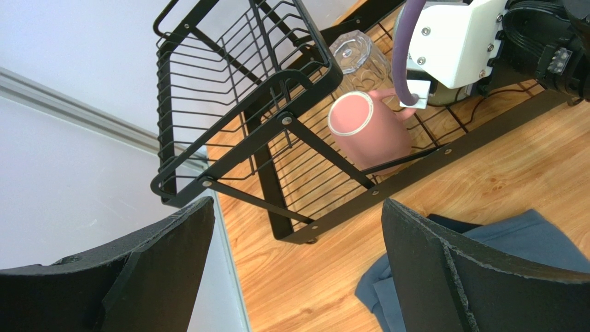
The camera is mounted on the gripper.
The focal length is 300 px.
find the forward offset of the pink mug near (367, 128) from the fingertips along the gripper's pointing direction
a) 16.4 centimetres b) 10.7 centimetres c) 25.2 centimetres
a
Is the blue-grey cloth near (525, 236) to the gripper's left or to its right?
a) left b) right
b
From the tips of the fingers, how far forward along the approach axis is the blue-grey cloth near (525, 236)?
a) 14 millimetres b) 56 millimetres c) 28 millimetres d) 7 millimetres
b
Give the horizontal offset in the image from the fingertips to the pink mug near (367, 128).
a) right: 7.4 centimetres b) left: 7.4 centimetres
a
